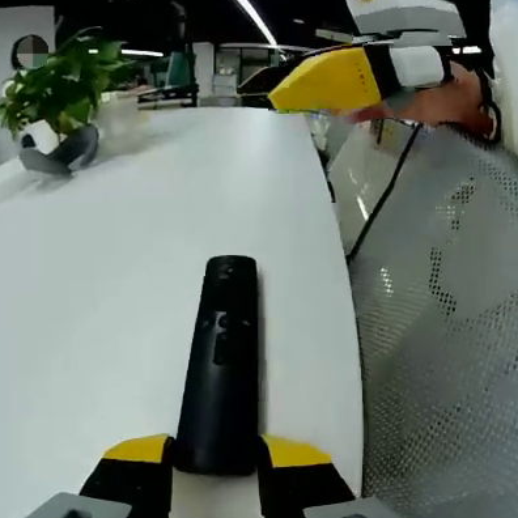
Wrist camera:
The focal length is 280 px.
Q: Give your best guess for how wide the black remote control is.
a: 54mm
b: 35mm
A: b
